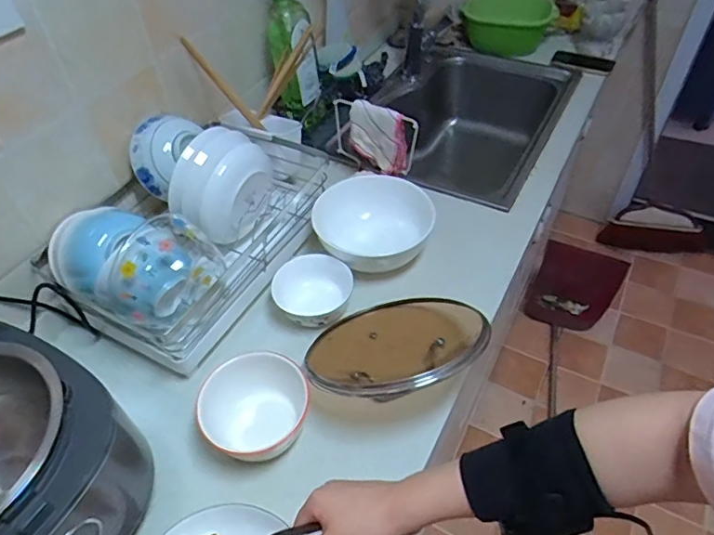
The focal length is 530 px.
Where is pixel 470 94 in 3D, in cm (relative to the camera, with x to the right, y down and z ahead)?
(29.0, -44.3, 135.5)

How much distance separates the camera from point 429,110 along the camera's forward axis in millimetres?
1407

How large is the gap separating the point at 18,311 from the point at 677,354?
162.9 centimetres

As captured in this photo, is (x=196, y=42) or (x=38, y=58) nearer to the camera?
(x=38, y=58)

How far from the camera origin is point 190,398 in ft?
2.368

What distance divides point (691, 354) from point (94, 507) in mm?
1581

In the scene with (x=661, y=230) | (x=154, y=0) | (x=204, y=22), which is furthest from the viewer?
(x=661, y=230)

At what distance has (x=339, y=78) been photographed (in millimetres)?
1061

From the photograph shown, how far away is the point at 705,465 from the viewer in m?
0.314

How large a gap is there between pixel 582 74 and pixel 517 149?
0.253 m

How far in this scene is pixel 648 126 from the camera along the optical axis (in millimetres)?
1585

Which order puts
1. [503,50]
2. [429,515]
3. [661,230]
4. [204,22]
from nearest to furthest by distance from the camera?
[429,515]
[204,22]
[503,50]
[661,230]

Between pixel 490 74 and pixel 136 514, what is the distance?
1.172 metres

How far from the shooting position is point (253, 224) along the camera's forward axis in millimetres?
824

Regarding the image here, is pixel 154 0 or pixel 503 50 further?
pixel 503 50

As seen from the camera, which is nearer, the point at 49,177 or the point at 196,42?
the point at 49,177

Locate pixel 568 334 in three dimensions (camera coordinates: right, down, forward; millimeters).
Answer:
(636, 203, 1602)

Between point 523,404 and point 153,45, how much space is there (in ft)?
4.237

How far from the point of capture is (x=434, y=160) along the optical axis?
152.2 centimetres

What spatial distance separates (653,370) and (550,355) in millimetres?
282

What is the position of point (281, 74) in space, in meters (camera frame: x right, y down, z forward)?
(-0.147, -0.372, 1.015)

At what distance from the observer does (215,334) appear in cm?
76.5

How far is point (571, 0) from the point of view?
1382 millimetres
